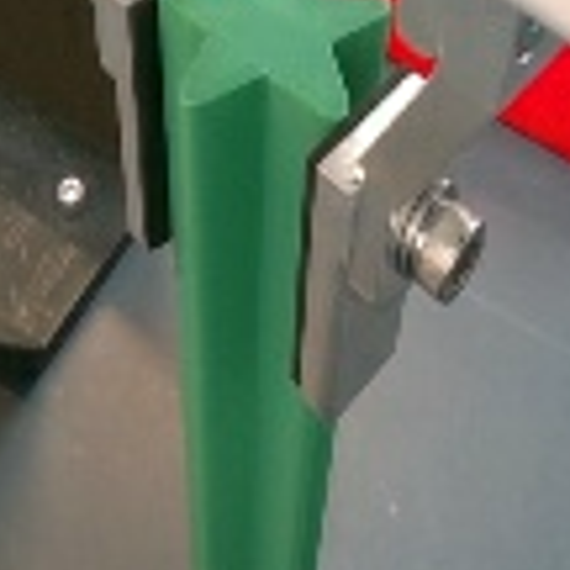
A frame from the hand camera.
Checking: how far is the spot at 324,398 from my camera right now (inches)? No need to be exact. 5 in
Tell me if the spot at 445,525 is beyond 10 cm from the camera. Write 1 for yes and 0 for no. 1
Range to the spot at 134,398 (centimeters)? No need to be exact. 27 cm
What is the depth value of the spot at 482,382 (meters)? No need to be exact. 0.29 m
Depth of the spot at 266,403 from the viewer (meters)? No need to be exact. 0.16 m
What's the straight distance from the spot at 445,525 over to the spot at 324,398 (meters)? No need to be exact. 0.14 m
